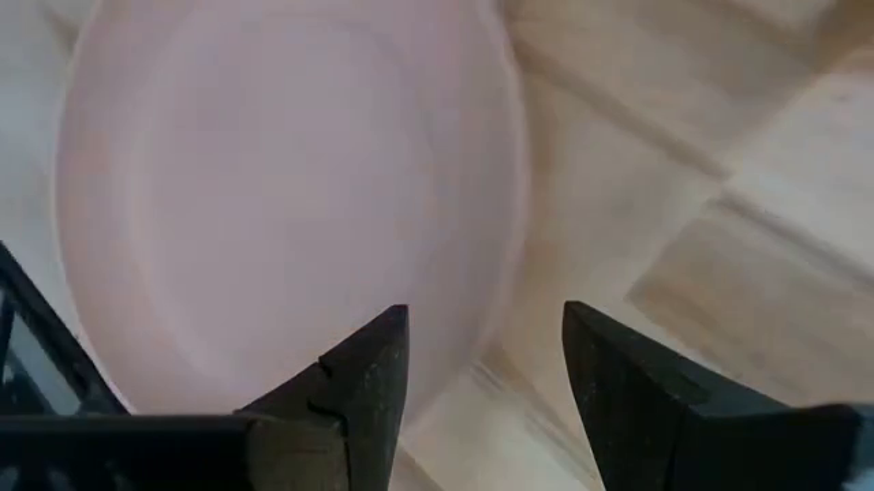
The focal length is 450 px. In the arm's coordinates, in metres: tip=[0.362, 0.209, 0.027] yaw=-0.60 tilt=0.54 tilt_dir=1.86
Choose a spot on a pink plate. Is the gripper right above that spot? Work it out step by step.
Pink plate: pixel (292, 172)
Spot straight below the gripper: (521, 303)
Gap right in the image ≈ -0.091 m
Gap up in the image ≈ 0.047 m
Image right, in the arm's axes = (cos(yaw), sin(yaw)) = (cos(-0.60), sin(-0.60)) = (0.825, -0.565)
Image up, in the arm's axes = (-sin(yaw), cos(yaw)) = (0.565, 0.825)
Move = gap right · image right + gap up · image up = -0.091 · (0.825, -0.565) + 0.047 · (0.565, 0.825) = (-0.049, 0.090) m
Target = tip + move = (0.362, 0.209) + (-0.049, 0.090) = (0.313, 0.299) m
Distance to move = √((-0.049)² + 0.090²) = 0.102 m
Lined up (within 0.02 m)? 0.102 ≥ 0.02, so no
